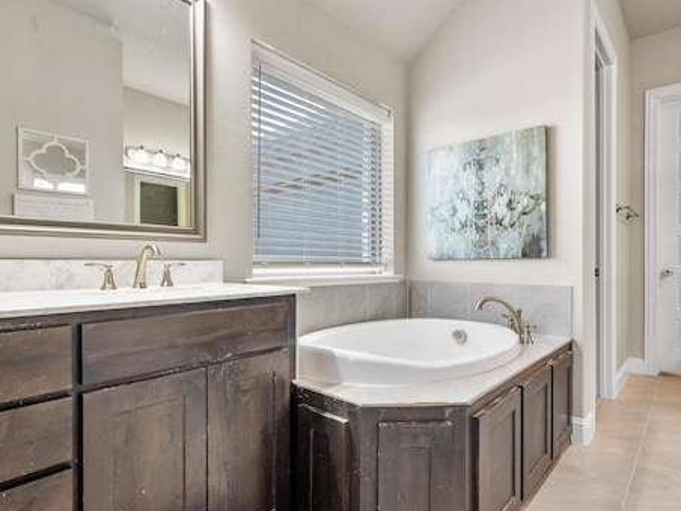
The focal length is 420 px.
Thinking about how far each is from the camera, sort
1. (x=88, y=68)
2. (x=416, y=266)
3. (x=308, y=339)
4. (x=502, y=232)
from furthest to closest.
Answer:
1. (x=416, y=266)
2. (x=502, y=232)
3. (x=308, y=339)
4. (x=88, y=68)

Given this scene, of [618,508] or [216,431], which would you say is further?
[618,508]

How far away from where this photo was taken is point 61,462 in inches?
39.4

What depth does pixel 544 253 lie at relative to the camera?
7.84ft

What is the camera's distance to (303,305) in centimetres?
231

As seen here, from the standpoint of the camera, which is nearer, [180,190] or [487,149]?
[180,190]

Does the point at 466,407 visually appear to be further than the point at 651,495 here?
No

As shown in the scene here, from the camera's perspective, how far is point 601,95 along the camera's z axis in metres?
3.08

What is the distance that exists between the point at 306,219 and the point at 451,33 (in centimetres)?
166

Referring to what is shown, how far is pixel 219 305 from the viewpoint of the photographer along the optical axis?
1.35 m

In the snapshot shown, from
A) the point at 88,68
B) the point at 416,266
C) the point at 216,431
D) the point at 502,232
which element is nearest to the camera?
the point at 216,431

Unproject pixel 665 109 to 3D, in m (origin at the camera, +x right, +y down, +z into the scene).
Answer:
(2.75, -1.23, 3.55)

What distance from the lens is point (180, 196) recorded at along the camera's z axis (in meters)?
1.81

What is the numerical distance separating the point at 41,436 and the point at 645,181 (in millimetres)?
4354

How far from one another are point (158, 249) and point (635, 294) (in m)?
3.86

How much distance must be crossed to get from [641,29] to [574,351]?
301 centimetres

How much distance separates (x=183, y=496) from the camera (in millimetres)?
1220

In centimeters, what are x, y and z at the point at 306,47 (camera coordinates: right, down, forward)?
(-19, -115, 239)

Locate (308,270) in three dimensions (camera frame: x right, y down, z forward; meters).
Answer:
(-0.19, 0.09, 2.46)

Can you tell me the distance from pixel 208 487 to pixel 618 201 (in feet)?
11.4

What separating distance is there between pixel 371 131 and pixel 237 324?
78.6 inches

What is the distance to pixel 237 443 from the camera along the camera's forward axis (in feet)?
4.47

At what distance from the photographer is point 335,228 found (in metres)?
2.67
